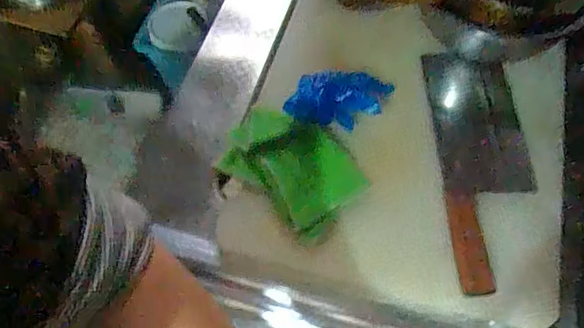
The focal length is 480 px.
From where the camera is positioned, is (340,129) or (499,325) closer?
(499,325)

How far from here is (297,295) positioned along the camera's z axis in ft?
1.672

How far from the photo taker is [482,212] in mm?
527

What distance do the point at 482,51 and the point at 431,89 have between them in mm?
78

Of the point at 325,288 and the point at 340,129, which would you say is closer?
the point at 325,288

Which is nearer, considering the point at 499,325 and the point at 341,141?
the point at 499,325

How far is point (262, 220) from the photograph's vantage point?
1.766ft

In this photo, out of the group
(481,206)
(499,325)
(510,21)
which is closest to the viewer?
(499,325)

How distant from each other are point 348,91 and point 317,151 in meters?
0.080

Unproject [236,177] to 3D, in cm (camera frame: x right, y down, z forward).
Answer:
(-6.4, 1.5, 55.2)

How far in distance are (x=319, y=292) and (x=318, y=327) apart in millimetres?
38

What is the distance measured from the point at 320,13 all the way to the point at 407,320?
422mm

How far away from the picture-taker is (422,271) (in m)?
0.507

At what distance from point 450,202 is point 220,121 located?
30.0 centimetres

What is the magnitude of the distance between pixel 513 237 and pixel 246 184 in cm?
30.0

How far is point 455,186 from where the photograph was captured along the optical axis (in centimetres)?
53.7

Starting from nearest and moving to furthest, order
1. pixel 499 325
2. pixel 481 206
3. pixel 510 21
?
pixel 499 325
pixel 481 206
pixel 510 21

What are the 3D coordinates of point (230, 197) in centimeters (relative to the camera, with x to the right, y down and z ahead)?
(-7.0, 3.8, 54.8)

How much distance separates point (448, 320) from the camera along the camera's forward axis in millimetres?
487

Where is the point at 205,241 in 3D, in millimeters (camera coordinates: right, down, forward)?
(-97, 86, 535)

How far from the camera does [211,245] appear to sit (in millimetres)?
534

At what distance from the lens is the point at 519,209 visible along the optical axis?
53.2 centimetres

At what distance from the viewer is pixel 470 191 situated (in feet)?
1.755
